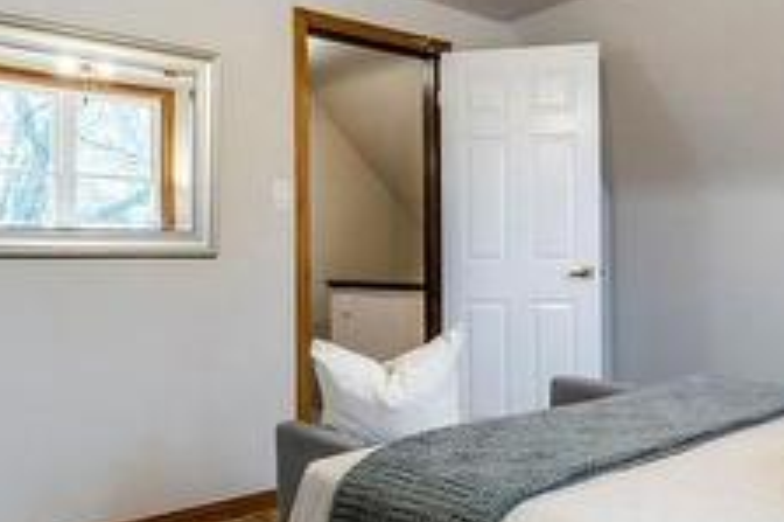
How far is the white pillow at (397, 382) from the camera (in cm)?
188.0
